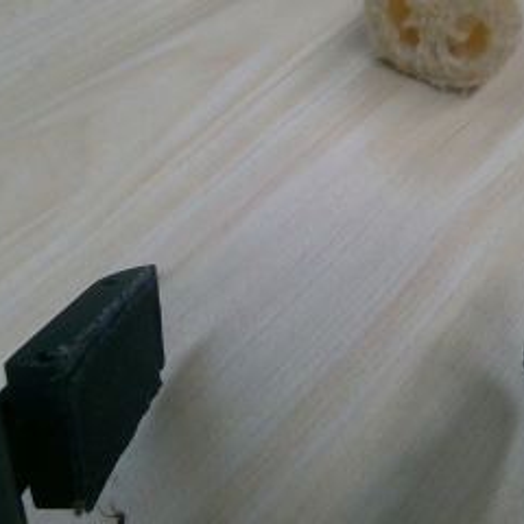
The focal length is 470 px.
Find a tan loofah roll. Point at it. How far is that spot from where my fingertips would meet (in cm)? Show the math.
Where the fingertips would meet: at (346, 289), depth ≈ 11.2 cm
Tan loofah roll: at (446, 40), depth ≈ 13.6 cm
Forward = object depth - fingertip depth = 13.6 - 11.2 = 2.4 cm
Right of the fingertips ≈ 3.1 cm
Down from the fingertips ≈ -7.1 cm
Total distance = √(forward² + right² + down²) = √(2.4² + 3.1² + (-7.1)²) = 8.1 cm
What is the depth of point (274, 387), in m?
0.107
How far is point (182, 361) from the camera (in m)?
0.110
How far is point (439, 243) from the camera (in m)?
0.125
